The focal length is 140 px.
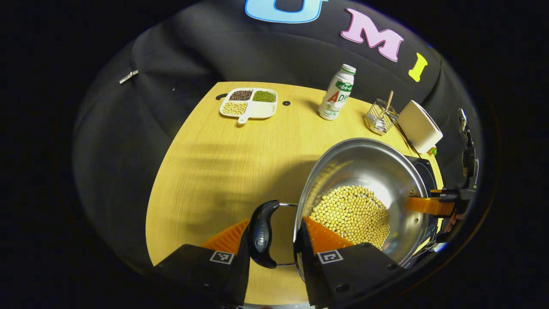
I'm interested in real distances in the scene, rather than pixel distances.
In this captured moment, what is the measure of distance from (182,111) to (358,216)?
839 millimetres

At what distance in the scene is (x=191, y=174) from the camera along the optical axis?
0.795ft

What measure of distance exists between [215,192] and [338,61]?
27.19 inches

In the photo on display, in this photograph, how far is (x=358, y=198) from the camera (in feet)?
0.653

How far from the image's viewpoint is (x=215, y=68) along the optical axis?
42.6 cm

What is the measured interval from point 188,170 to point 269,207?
0.711 ft

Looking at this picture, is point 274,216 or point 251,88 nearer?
point 274,216

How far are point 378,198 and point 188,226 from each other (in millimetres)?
366

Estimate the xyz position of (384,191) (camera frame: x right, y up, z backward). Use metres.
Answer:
(0.223, -0.078, -0.204)

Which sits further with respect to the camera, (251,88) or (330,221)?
(251,88)

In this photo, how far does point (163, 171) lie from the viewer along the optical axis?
9.21 inches

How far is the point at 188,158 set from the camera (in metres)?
0.262

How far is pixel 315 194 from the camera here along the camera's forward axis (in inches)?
7.09

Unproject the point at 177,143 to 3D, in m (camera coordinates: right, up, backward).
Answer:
(-0.241, 0.040, -0.279)

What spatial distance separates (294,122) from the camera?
36.4cm

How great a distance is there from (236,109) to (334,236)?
37.7 centimetres

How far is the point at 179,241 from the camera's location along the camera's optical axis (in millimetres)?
160

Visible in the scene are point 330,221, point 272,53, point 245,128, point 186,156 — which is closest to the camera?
point 330,221

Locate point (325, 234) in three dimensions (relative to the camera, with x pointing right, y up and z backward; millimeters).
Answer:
(44, -75, -94)

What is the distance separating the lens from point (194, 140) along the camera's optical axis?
291 millimetres

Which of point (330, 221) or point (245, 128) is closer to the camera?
point (330, 221)

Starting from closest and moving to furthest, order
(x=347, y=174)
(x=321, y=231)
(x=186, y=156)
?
(x=321, y=231) < (x=347, y=174) < (x=186, y=156)

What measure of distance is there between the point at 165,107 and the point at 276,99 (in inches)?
21.93
